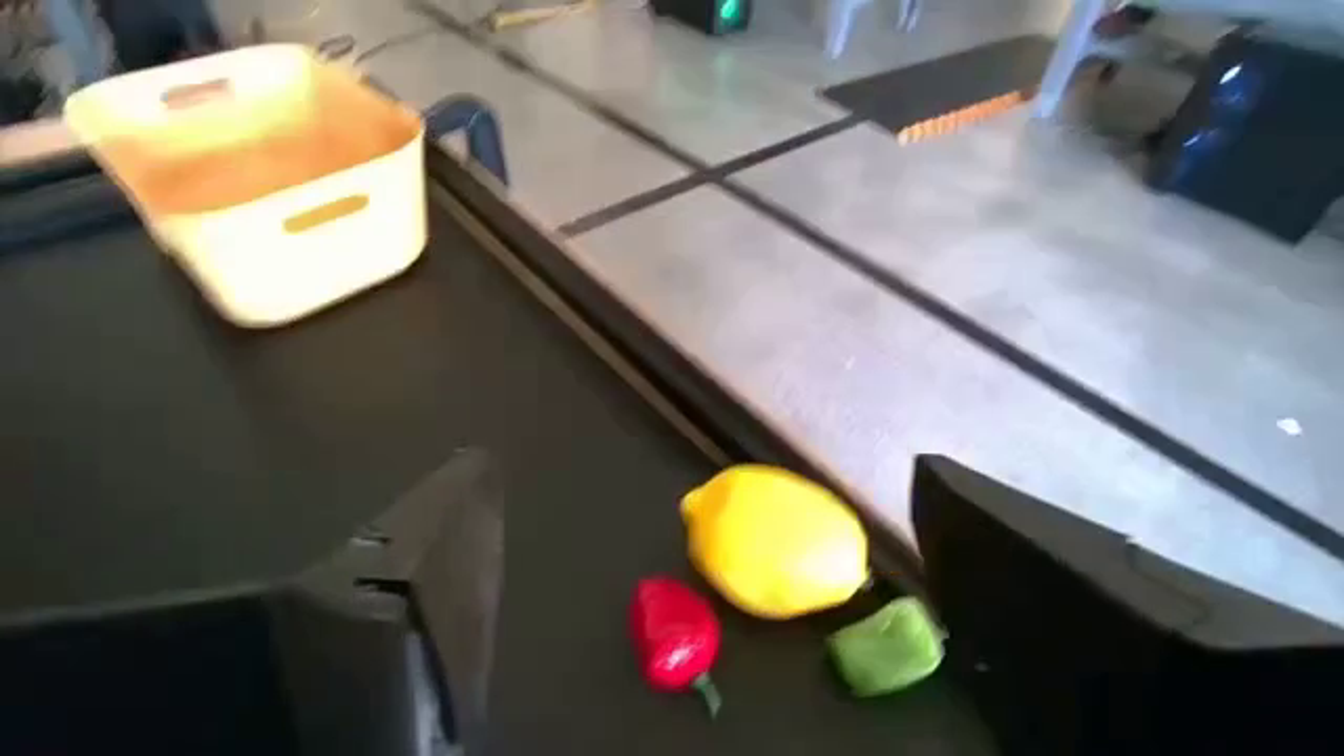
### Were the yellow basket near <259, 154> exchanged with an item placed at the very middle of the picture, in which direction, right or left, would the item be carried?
left

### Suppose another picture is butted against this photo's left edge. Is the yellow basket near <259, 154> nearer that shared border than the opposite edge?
yes

